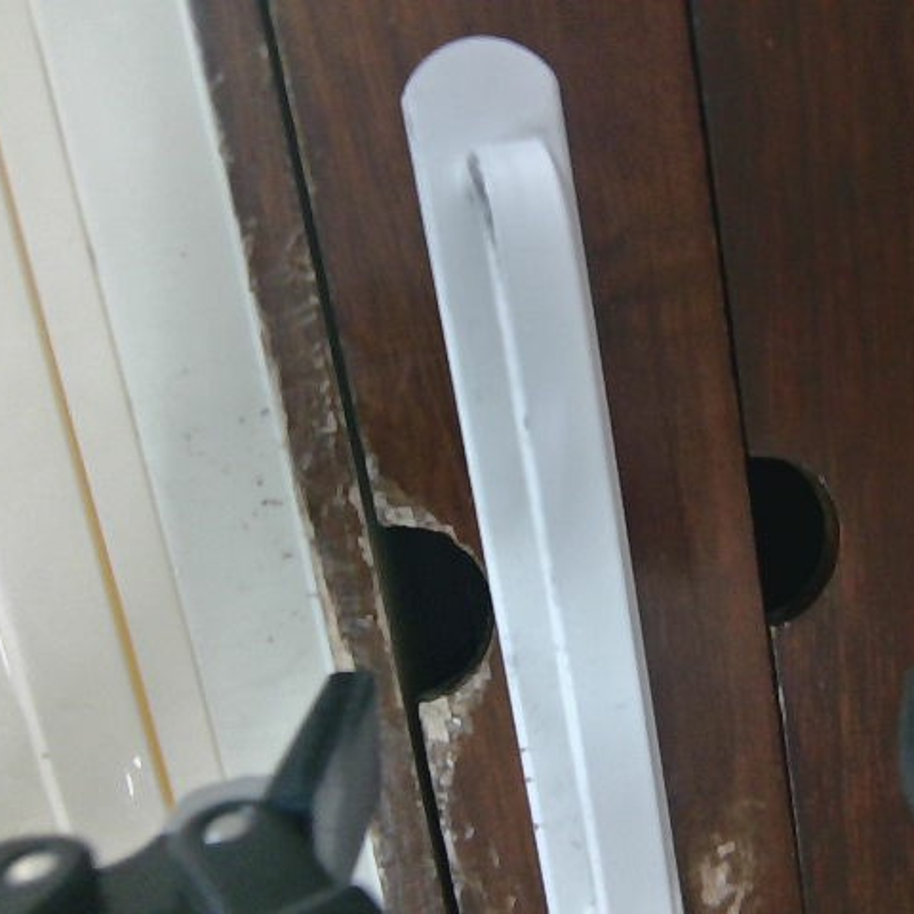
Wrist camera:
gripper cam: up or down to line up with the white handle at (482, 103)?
Shift up, then it points at the white handle at (482, 103).
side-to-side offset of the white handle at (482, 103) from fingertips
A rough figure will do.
Best guess: 1 inch left.
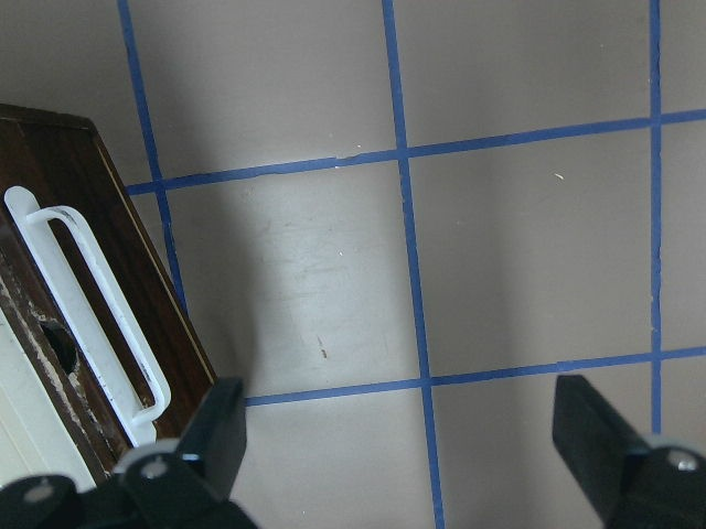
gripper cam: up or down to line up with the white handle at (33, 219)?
Shift up, then it points at the white handle at (33, 219).
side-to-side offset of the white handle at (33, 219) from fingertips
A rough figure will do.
Best guess: 9 inches left.
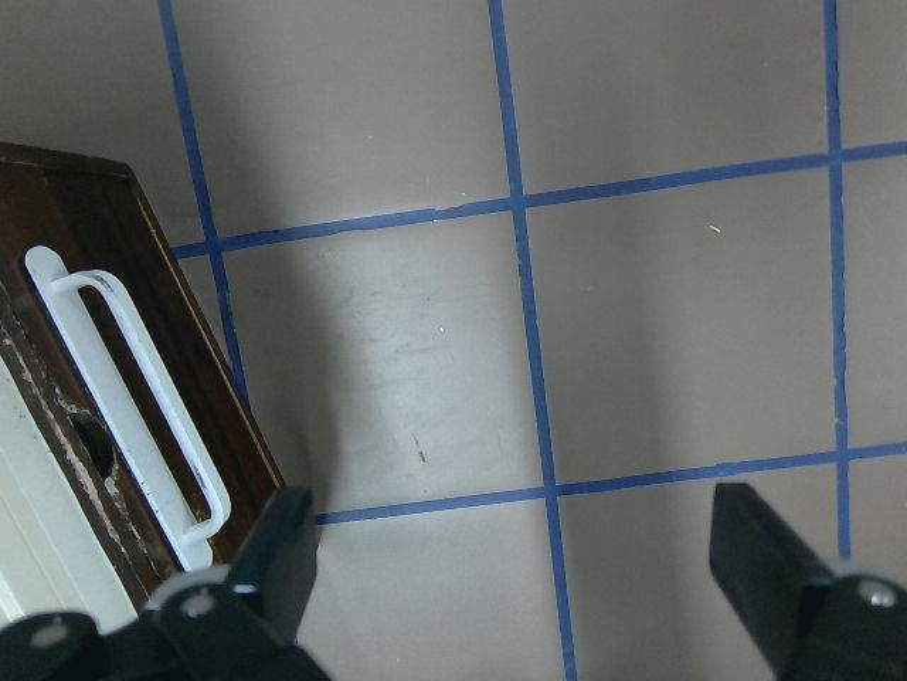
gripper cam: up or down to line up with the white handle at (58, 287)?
Shift up, then it points at the white handle at (58, 287).
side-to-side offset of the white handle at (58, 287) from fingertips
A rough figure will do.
Best guess: 9 inches left.
